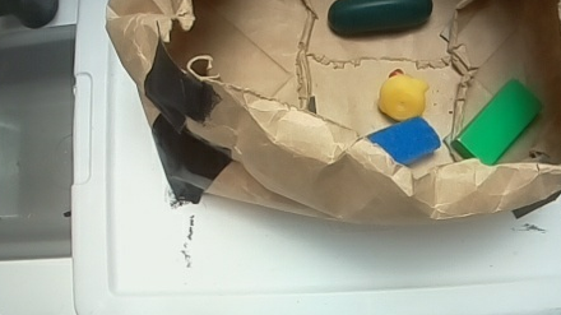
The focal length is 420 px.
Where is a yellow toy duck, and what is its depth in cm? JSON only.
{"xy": [402, 100], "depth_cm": 28.5}
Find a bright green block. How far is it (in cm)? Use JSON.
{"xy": [515, 106], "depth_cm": 28.3}
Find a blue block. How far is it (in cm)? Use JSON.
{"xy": [407, 140], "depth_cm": 28.1}
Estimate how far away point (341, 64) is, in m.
0.301
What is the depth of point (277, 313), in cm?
29.8
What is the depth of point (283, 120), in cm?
18.9
